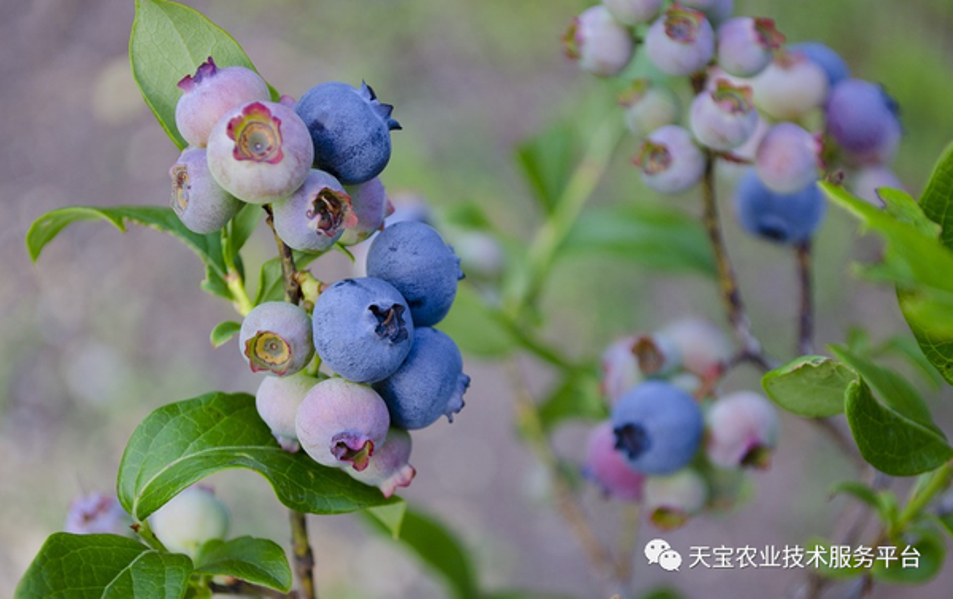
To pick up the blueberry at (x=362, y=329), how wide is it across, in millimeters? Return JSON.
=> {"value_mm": 14}
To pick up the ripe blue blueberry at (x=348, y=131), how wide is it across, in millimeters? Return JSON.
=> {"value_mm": 15}
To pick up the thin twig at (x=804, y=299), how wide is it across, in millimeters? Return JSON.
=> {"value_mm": 2}
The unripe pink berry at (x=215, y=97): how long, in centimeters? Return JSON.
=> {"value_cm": 1.3}
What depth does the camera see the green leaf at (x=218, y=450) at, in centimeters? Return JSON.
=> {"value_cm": 21.9}
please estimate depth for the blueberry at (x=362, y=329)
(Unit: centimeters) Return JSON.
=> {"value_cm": 20.1}
